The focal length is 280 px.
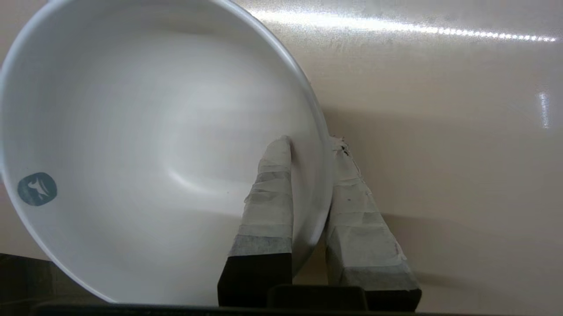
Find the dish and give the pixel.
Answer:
[154,132]

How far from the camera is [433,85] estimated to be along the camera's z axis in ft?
0.478
